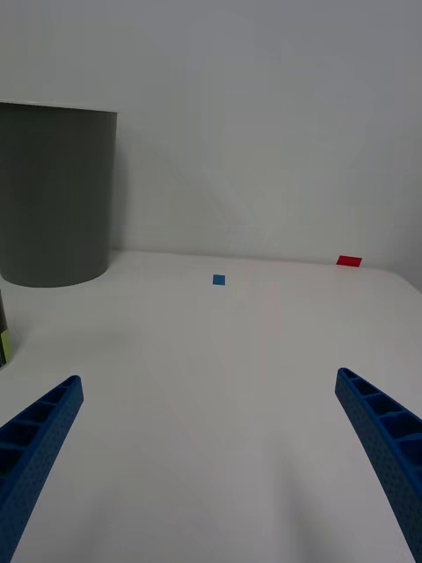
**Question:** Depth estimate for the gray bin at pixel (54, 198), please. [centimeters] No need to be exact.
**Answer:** 45 centimeters.

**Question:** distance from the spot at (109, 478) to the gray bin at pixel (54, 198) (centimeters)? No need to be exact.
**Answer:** 35 centimeters.

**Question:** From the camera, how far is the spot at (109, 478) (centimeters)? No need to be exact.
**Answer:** 24 centimeters.

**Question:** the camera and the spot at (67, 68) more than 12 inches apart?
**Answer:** Yes.

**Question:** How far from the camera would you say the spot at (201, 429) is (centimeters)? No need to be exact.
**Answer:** 28 centimeters.

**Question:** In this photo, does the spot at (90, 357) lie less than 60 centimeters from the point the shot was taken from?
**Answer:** Yes.

